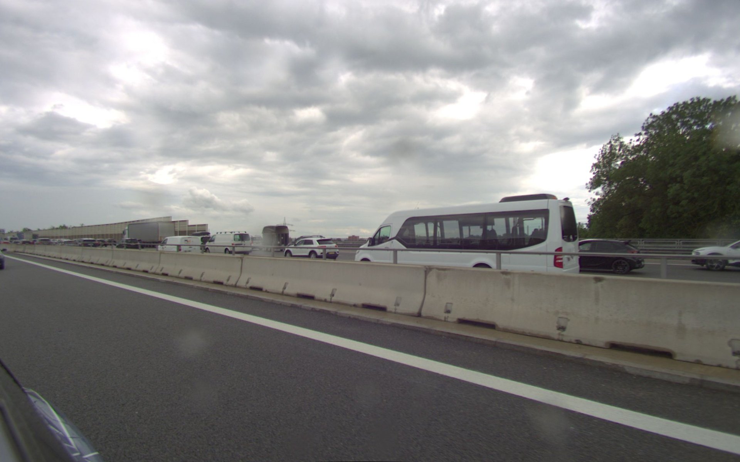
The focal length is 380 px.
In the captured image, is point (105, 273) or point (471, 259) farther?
point (105, 273)

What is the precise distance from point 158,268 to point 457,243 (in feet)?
36.1

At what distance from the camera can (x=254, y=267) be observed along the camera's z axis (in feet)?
33.1

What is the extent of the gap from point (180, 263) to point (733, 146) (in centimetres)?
4616

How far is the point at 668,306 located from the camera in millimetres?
4288

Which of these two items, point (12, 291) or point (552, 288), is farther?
point (12, 291)

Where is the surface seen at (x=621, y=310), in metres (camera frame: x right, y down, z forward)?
(3.10, 0.95, 4.63)

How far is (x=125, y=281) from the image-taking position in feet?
43.4

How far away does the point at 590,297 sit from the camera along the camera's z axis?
4810 mm

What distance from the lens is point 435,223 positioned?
15.4 metres

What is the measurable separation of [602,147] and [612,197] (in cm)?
1016

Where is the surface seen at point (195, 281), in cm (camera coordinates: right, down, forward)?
(-528, 156, 1201)

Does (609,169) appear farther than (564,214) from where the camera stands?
Yes

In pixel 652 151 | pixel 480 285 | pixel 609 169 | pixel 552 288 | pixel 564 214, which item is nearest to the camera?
pixel 552 288

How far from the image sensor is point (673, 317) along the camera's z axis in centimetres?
424

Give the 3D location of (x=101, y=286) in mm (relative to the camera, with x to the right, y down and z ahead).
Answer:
(-8066, 1697, 11791)

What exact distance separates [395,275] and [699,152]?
148ft

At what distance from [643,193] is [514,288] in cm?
5505

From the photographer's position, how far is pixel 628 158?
4845cm

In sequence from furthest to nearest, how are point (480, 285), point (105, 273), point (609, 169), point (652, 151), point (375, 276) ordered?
point (609, 169)
point (652, 151)
point (105, 273)
point (375, 276)
point (480, 285)

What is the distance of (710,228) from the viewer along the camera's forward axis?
127ft

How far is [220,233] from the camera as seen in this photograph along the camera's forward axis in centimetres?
3266

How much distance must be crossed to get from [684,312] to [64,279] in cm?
1783
